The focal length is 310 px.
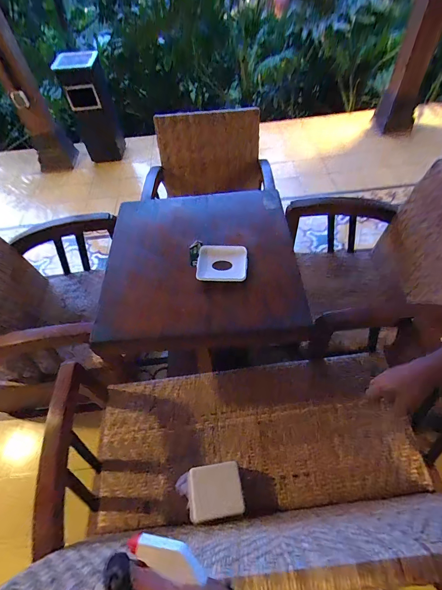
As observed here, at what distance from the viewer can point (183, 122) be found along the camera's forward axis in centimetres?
122.8

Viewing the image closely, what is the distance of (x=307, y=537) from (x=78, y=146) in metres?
2.728

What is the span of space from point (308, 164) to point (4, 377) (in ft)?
6.470

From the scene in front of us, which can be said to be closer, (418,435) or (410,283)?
(418,435)

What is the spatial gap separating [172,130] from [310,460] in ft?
4.170

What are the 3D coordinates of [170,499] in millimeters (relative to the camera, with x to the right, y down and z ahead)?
(-132, 533, 808)

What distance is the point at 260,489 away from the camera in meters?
0.812

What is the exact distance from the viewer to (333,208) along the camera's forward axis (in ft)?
3.694

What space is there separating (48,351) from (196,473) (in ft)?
1.933

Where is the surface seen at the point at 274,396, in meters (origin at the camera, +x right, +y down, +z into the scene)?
(0.160, 0.303, 0.930)

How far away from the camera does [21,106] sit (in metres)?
1.917

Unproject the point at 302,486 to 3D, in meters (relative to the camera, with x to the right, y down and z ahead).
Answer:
(0.212, 0.502, 0.813)

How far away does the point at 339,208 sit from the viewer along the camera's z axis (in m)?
1.128

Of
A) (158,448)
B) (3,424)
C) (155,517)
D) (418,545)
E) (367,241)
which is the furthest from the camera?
(367,241)

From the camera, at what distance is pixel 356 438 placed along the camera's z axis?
2.834 feet

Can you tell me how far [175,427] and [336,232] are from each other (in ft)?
4.450

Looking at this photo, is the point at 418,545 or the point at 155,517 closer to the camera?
the point at 418,545

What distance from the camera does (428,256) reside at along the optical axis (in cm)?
100.9

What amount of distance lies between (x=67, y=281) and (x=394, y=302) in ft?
4.112

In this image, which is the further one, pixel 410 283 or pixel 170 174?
pixel 170 174

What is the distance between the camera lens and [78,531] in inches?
35.56

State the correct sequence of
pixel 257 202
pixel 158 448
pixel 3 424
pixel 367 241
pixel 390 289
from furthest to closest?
pixel 367 241 → pixel 3 424 → pixel 390 289 → pixel 257 202 → pixel 158 448

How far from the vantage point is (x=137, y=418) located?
3.012 feet
